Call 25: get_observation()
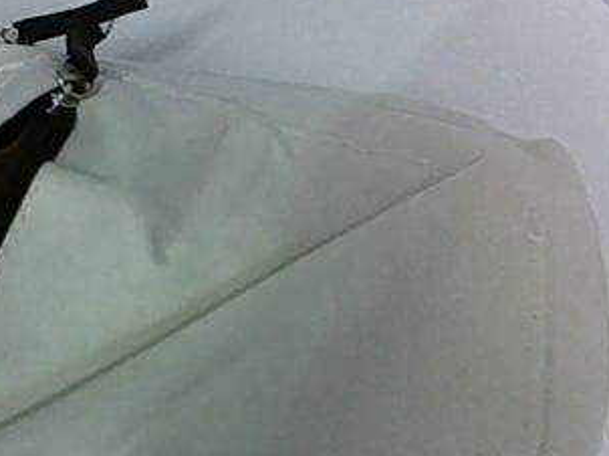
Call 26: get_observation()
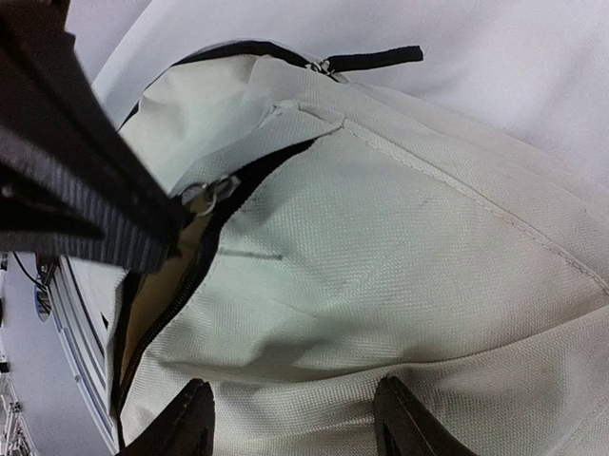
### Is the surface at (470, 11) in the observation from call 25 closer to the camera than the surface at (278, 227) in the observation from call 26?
no

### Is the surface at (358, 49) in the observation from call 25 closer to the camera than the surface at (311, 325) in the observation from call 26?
no

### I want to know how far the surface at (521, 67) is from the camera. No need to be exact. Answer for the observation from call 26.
8 inches

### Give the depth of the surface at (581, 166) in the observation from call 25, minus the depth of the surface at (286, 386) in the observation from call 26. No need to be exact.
10 inches

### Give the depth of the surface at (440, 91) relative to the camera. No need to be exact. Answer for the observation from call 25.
14 inches

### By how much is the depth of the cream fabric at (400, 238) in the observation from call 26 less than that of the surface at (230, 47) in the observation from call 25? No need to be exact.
10 inches

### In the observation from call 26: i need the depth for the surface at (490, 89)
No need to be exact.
8 inches

